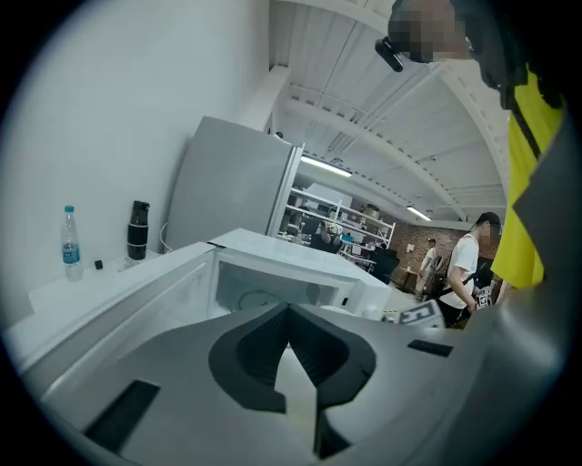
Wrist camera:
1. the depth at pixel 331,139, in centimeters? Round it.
235 cm.
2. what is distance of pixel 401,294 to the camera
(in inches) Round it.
123 in.
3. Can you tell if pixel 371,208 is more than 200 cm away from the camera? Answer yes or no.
Yes.
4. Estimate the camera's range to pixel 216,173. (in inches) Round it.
22 in.
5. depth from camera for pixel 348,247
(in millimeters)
3353 mm.
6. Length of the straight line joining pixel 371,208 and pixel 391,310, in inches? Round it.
99 in.
